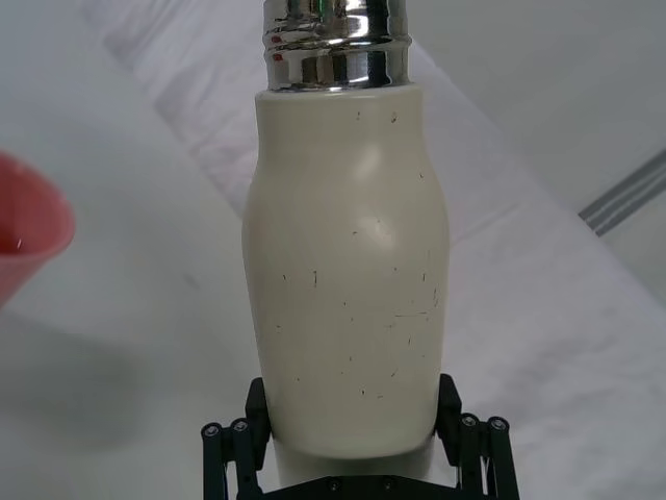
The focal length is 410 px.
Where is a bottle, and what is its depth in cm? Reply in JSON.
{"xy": [346, 228], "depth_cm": 10.7}
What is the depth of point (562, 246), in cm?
47.6
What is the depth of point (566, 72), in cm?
63.5
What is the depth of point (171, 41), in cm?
60.0
